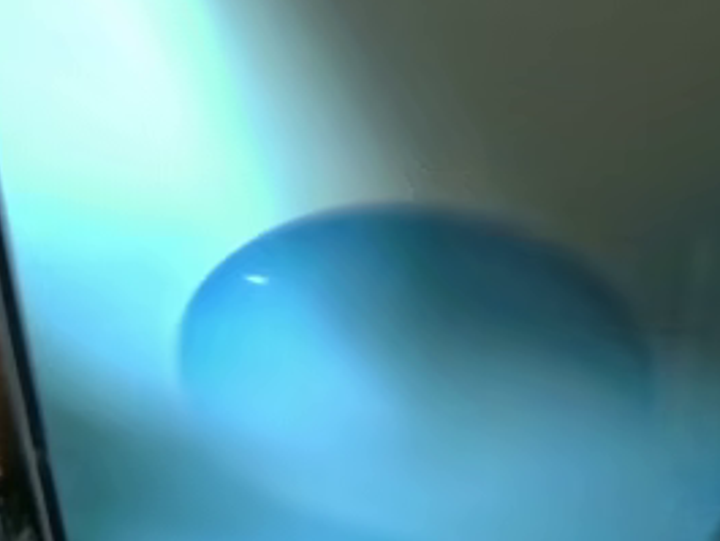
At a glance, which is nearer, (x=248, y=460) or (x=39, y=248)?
(x=39, y=248)

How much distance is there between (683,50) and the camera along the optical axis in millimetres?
79

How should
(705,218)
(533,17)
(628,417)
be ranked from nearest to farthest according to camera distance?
(533,17) → (705,218) → (628,417)

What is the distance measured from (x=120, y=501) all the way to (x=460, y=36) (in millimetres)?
63

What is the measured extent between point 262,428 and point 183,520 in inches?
0.64

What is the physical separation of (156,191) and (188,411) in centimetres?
2.8

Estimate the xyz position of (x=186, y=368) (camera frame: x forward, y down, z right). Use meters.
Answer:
(0.092, 0.010, -0.017)

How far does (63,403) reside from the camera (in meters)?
0.09

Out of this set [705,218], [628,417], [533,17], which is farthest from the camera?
[628,417]

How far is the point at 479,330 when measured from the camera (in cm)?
9.8

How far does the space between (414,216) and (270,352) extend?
2.1cm

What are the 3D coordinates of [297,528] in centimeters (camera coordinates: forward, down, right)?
(11.3, 3.2, -0.7)

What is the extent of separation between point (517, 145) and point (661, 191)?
1.9 cm

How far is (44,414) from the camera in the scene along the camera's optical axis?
0.09 metres

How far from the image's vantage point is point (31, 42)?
68mm

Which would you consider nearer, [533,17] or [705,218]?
[533,17]

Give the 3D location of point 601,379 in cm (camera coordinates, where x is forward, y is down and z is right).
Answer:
(11.0, 1.4, 3.1)

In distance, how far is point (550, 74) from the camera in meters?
0.08

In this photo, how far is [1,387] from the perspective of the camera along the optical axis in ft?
0.31

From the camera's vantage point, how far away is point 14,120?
0.236 ft

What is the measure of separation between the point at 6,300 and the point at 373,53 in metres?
0.04

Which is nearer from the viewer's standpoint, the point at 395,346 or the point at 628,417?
the point at 395,346

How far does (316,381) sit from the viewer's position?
0.10 metres
